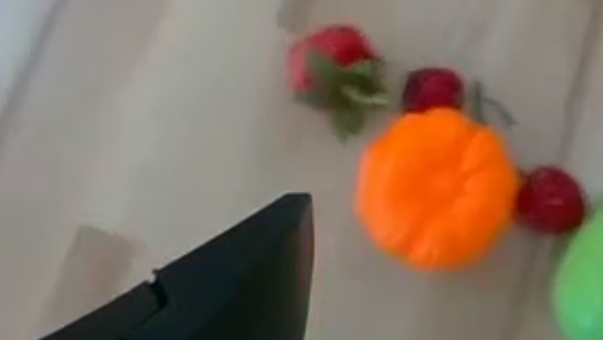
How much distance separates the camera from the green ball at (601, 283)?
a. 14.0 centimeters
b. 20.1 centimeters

b

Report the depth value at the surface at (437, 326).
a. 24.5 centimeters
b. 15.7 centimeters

a

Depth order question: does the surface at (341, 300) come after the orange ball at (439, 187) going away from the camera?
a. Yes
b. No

a

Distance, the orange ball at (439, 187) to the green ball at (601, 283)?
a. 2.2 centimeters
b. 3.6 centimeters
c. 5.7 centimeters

c

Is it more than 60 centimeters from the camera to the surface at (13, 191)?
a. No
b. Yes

a

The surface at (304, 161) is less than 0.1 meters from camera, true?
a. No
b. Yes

a

